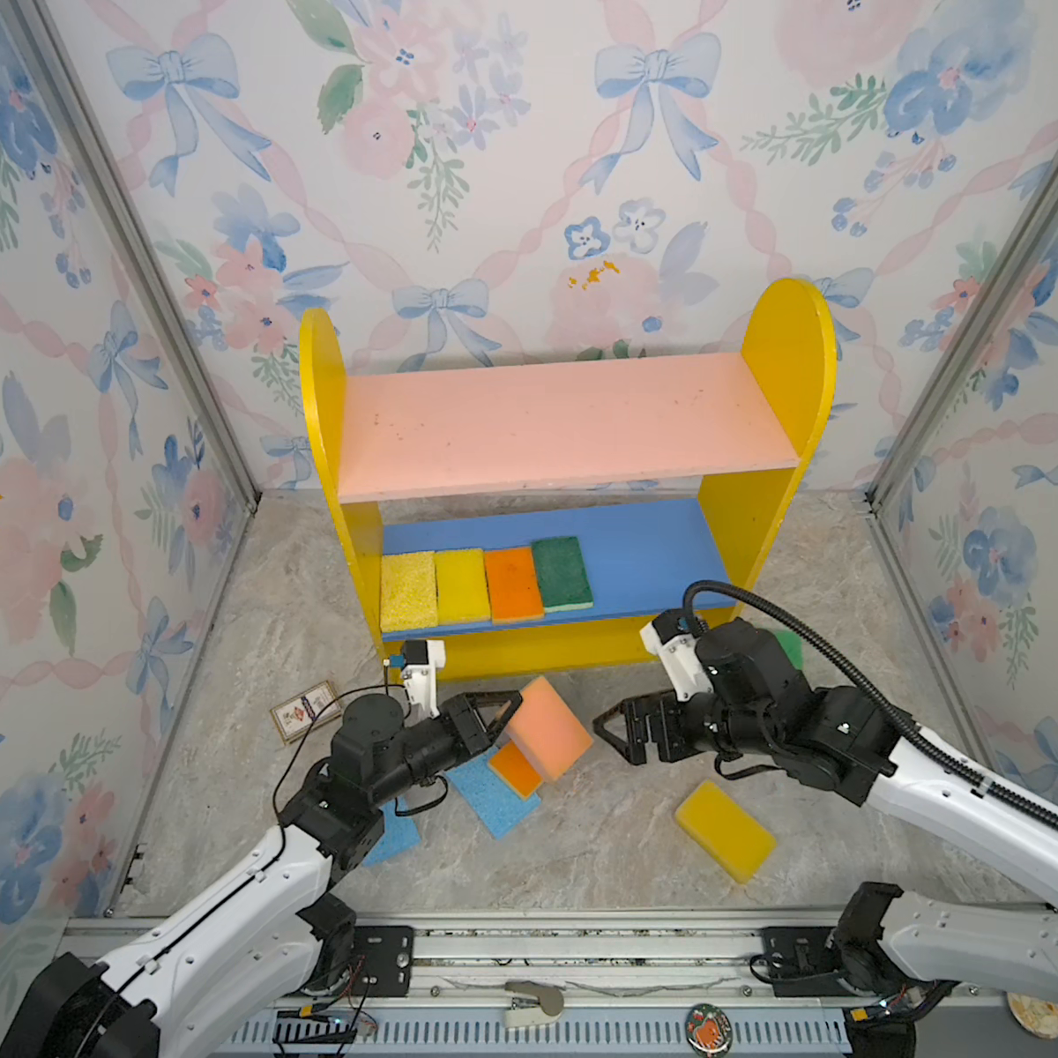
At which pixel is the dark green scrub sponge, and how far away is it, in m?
(563, 586), 0.898 m
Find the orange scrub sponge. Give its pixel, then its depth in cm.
(513, 584), 90.8 cm
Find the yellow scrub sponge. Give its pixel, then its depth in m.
(461, 584), 0.901 m
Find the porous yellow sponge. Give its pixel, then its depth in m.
(408, 581), 0.908 m
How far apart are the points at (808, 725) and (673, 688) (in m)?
0.143
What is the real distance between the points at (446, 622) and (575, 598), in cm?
17.5
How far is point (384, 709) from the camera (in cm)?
62.9
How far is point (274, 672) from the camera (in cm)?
100.0
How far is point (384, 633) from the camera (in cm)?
86.9
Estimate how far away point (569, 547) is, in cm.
94.5
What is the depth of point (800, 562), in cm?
113.5
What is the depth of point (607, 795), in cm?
88.4
